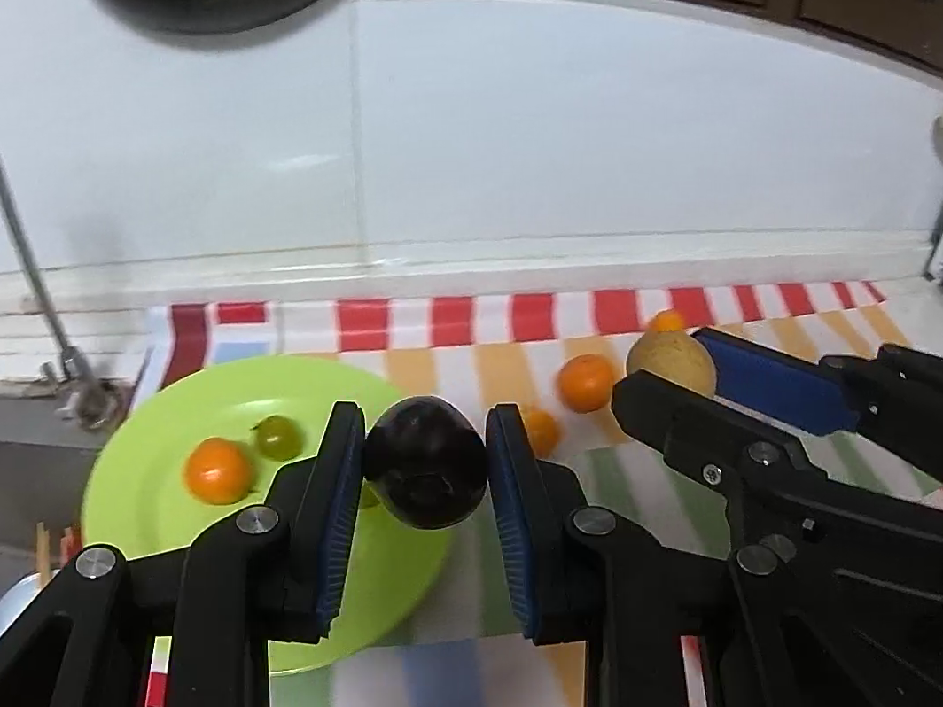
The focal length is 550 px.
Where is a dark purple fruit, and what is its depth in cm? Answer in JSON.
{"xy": [425, 463], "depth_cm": 10.9}
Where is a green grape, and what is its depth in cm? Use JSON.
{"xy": [277, 437], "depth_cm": 30.7}
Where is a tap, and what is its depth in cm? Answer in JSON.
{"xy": [11, 214], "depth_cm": 26.1}
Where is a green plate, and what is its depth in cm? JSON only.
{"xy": [138, 503], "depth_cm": 27.3}
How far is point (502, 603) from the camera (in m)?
0.24
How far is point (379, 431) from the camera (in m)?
0.12
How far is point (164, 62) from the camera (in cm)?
31.5
